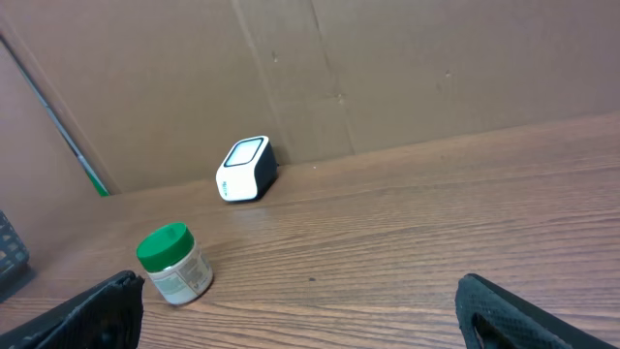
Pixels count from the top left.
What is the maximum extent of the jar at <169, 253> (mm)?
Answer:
about 100 mm
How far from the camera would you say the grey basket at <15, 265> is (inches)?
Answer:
about 22.8 in
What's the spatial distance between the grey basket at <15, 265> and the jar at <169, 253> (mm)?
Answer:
about 443 mm
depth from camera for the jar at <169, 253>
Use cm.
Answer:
about 36.5 cm
